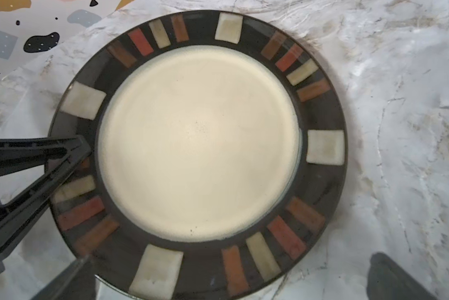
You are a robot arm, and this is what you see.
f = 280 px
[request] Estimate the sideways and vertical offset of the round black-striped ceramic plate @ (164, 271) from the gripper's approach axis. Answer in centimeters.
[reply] 4.3 left / 7.3 down
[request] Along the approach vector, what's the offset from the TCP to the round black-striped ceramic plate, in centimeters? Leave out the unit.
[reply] 5.0
